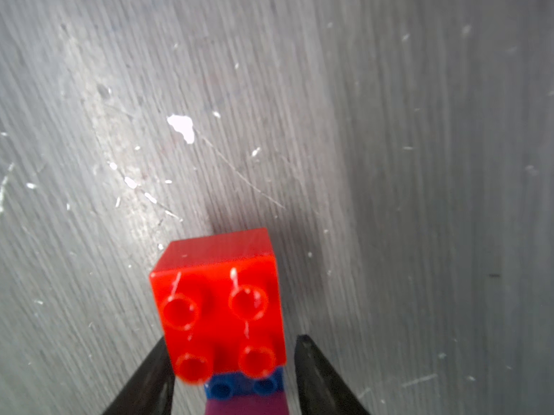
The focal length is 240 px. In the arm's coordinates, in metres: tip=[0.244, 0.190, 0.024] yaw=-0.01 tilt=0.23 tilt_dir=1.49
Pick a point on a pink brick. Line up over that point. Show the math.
Pink brick: at (245, 408)
Where the gripper would land: (245, 323)
Offset right in the image ≈ 0.000 m
Offset up in the image ≈ -0.011 m
Image right, in the arm's axes = (cos(yaw), sin(yaw)) = (cos(-0.01), sin(-0.01)) = (1.000, -0.010)
Image up, in the arm's axes = (-sin(yaw), cos(yaw)) = (0.010, 1.000)
Move = offset right * image right + offset up * image up = 0.000 * (1.000, -0.010) + (-0.011) * (0.010, 1.000) = (0.000, -0.011) m
Goal = tip + move = (0.244, 0.190) + (0.000, -0.011) = (0.244, 0.179) m
Distance to move = sqrt(0.000^2 + (-0.011)^2) = 0.011 m
Lined up to begin with (within 0.02 m)? 0.011 < 0.02, so yes
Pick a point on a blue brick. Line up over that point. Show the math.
Blue brick: at (241, 387)
Where the gripper would land: (245, 323)
Offset right in the image ≈ -0.002 m
Offset up in the image ≈ -0.007 m
Image right, in the arm's axes = (cos(yaw), sin(yaw)) = (cos(-0.01), sin(-0.01)) = (1.000, -0.010)
Image up, in the arm's axes = (-sin(yaw), cos(yaw)) = (0.010, 1.000)
Move = offset right * image right + offset up * image up = -0.002 * (1.000, -0.010) + (-0.007) * (0.010, 1.000) = (-0.002, -0.007) m
Goal = tip + move = (0.244, 0.190) + (-0.002, -0.007) = (0.242, 0.183) m
Distance to move = sqrt((-0.002)^2 + (-0.007)^2) = 0.007 m
Lined up to begin with (within 0.02 m)? 0.007 < 0.02, so yes
